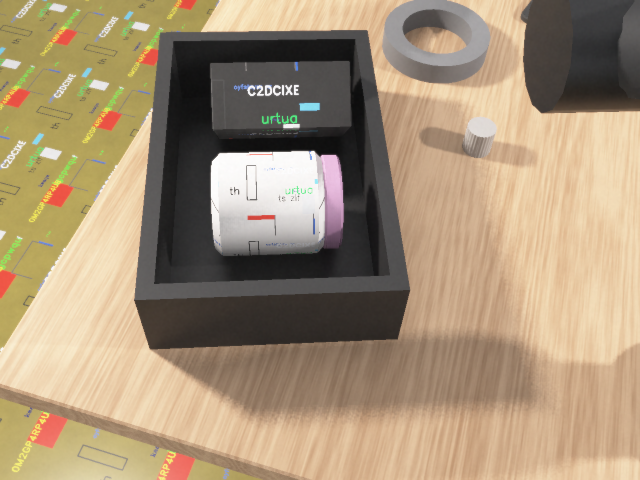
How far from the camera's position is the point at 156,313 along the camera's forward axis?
54.2 centimetres

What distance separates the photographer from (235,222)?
578 millimetres

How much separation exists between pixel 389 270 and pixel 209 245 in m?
0.178

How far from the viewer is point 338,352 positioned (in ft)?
1.937

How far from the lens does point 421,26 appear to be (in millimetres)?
839

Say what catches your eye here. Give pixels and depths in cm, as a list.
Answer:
- cap (479, 137): 70.1 cm
- box (280, 99): 64.6 cm

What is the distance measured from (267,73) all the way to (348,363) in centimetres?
26.1

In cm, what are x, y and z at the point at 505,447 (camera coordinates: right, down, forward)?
(13.9, 15.5, 54.9)

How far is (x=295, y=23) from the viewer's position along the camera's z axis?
0.836m

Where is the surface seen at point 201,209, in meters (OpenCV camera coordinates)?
(-0.108, -0.028, 0.668)

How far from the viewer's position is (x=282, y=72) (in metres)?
0.645

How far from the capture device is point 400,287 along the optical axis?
0.540m

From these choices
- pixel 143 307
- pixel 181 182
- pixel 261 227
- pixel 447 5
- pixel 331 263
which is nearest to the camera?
pixel 143 307

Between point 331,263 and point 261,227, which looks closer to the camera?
point 261,227

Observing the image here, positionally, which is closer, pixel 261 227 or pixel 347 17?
pixel 261 227

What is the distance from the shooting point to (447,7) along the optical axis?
0.825 m

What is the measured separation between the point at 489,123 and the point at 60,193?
142.9 centimetres

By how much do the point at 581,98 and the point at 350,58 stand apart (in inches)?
11.43
